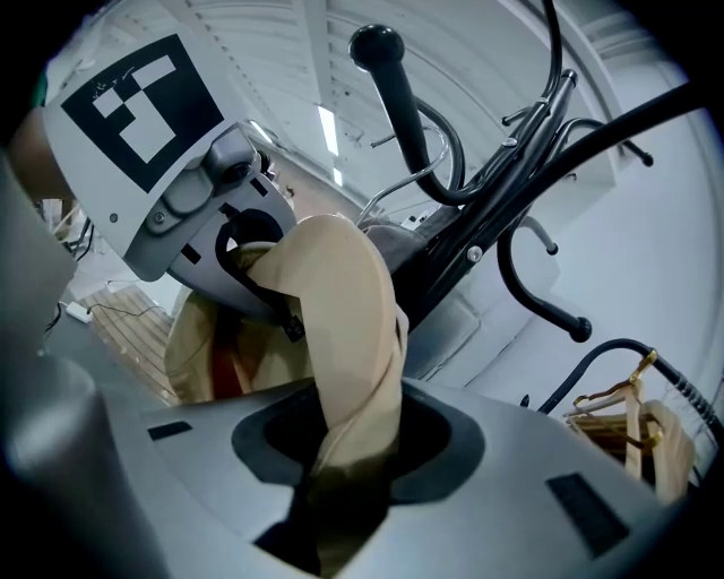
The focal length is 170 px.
Depth reading at the cloth at (345, 327) in cm?
=> ~8.3 centimetres
Which is closest to the camera between the spot at (502, 210) and the spot at (448, 162)?
=> the spot at (502, 210)
Distance to the spot at (436, 217) exceeds distance to the spot at (341, 406) by how much in cm?
=> ~4.7 centimetres
how far away is the spot at (419, 251) from the camera in this shot
Report lengths in cm.
=> ~11.2 centimetres
